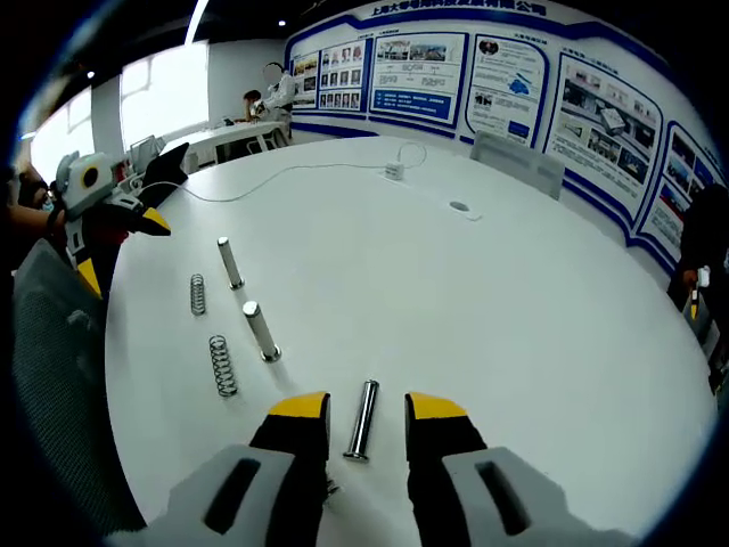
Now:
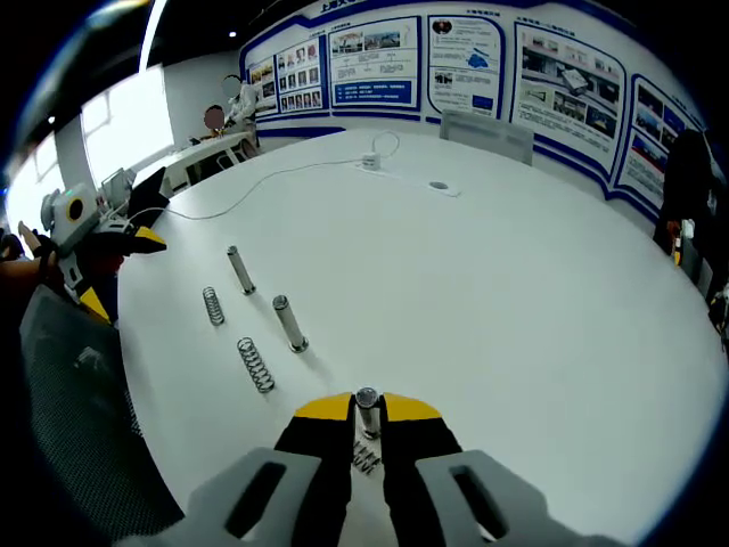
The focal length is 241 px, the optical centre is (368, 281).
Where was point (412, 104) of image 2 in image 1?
[449, 120]
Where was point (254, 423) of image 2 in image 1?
[210, 424]
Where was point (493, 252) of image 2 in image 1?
[504, 288]
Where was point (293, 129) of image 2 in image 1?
[327, 126]
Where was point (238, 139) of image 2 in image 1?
[271, 127]
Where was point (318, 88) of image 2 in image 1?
[358, 90]
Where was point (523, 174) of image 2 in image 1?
[547, 207]
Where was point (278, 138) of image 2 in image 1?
[311, 133]
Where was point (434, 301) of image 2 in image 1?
[427, 333]
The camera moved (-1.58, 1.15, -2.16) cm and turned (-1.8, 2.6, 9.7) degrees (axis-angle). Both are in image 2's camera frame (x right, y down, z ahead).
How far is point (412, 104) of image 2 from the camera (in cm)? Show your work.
In image 1: (449, 120)
Lens distortion: too large to triangulate
Depth ~ 179.5 cm
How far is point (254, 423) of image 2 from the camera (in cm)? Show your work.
In image 1: (210, 424)
Lens distortion: too large to triangulate
Depth ~ 14.4 cm
